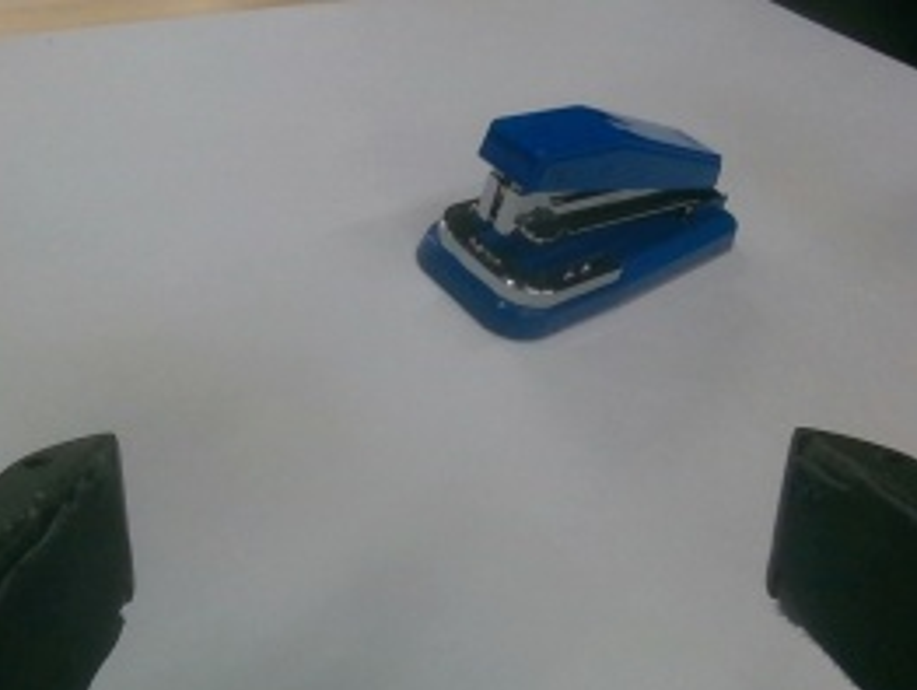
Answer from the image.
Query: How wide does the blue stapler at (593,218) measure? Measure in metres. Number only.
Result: 0.069
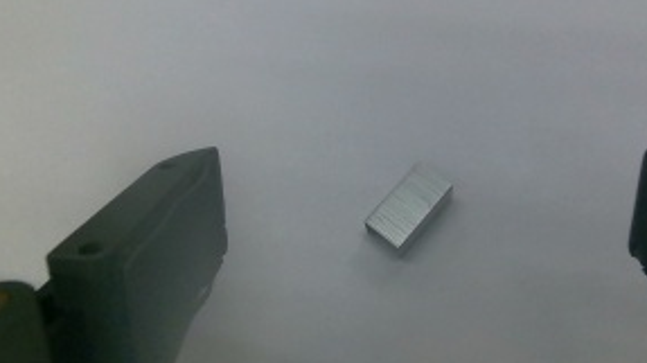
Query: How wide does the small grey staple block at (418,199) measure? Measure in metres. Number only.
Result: 0.013
